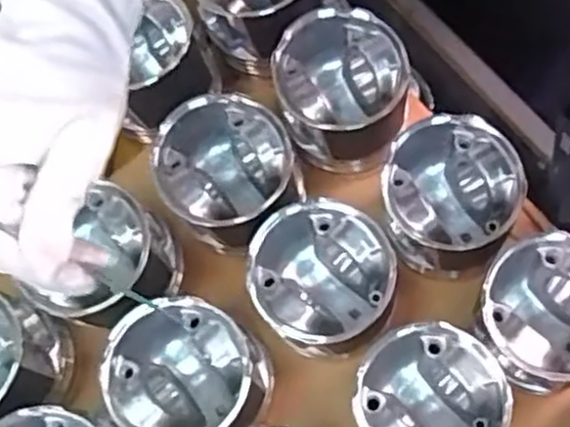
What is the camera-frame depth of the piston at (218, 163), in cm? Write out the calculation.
Edge pixels: (172, 111), (267, 217)
Actual span across the view ~ 10.1 cm
Apparent span = sqrt((267 - 172)**2 + (217 - 111)**2) = 142 px
Focal length ~ 710 px
Depth = focal length * actual span / apparent span = 710 * 10.1 / 142 = 50.5 cm
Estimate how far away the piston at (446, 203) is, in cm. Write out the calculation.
Edge pixels: (452, 114), (452, 274)
Actual span across the view ~ 11.5 cm
Apparent span = 274 - 114 = 160 px
Depth = focal length * actual span / apparent span = 710 * 11.5 / 160 = 51.0 cm
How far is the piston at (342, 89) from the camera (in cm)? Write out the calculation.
Edge pixels: (342, 6), (342, 173)
Actual span across the view ~ 12.4 cm
Apparent span = 173 - 6 = 167 px
Depth = focal length * actual span / apparent span = 710 * 12.4 / 167 = 52.7 cm
